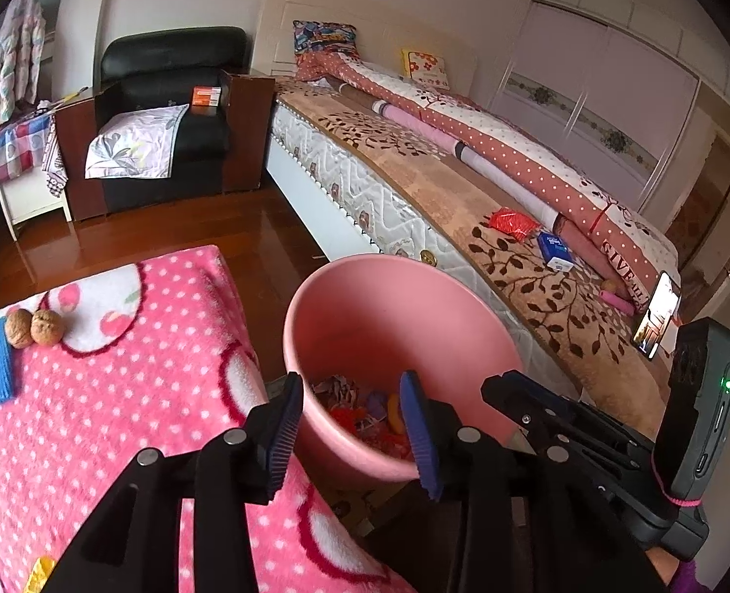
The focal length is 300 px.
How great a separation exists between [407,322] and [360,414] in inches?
5.86

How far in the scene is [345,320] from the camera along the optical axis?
35.1cm

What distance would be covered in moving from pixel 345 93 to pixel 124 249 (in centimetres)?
109.1

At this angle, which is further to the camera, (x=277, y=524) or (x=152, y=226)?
(x=152, y=226)

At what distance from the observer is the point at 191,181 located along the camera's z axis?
1.053 m

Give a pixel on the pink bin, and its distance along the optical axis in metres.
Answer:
(386, 309), 0.359 metres

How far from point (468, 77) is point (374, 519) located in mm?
2843

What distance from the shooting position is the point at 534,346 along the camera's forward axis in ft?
1.395

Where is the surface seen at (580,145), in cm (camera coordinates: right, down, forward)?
(185.0, -129.0, 186.1)

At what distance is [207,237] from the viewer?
101.7cm

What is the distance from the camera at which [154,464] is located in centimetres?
5.7

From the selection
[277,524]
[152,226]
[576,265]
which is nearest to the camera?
[277,524]

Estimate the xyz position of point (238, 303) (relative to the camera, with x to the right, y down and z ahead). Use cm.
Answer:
(-13.2, 0.7, 29.9)

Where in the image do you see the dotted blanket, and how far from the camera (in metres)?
(125,398), 0.167 metres

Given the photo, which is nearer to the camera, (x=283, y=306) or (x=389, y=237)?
(x=389, y=237)

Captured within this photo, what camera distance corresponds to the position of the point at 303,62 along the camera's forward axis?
120.0 centimetres

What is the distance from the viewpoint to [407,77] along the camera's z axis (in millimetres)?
1660

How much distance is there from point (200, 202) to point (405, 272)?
1.173 meters

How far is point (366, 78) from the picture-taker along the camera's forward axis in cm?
97.1
